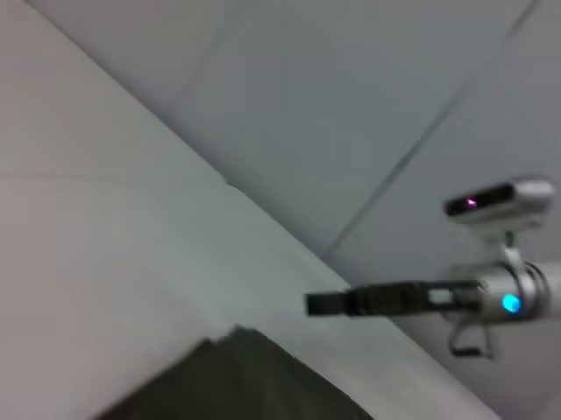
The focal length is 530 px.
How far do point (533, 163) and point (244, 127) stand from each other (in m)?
0.457

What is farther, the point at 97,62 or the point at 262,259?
the point at 97,62

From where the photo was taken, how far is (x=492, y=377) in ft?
2.567

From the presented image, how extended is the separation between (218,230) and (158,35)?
1.565 ft

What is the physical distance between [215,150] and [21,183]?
48.9cm

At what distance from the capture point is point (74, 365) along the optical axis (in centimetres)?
33.9

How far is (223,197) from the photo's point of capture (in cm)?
80.2

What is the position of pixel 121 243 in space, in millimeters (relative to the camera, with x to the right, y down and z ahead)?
(-144, 28, 504)

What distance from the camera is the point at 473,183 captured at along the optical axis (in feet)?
2.612

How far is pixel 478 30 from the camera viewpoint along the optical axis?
2.556ft

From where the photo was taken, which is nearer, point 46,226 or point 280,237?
point 46,226

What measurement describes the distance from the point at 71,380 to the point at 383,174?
0.620 metres

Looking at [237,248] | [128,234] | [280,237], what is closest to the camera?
[128,234]

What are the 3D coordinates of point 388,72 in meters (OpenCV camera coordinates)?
(0.177, -0.221, 0.832)

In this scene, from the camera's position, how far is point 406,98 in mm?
826

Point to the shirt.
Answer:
[254,385]

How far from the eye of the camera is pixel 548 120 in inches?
29.66

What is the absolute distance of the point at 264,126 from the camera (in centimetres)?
91.6
